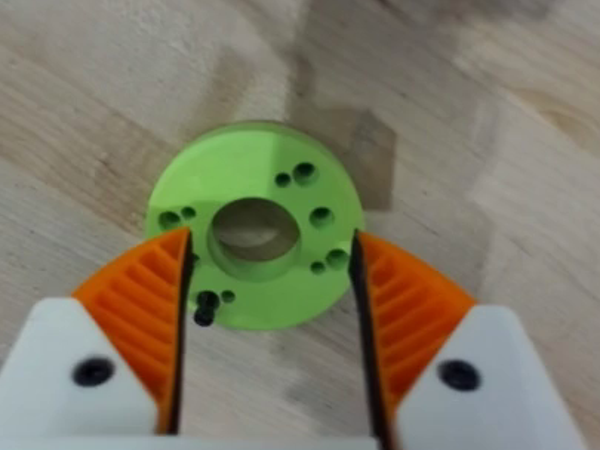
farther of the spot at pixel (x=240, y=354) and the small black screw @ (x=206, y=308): the spot at pixel (x=240, y=354)
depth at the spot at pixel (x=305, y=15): 20.6 cm
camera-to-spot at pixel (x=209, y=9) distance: 20.4 cm
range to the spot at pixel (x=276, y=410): 27.7 cm
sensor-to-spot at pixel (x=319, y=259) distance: 22.2 cm
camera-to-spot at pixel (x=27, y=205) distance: 23.3 cm
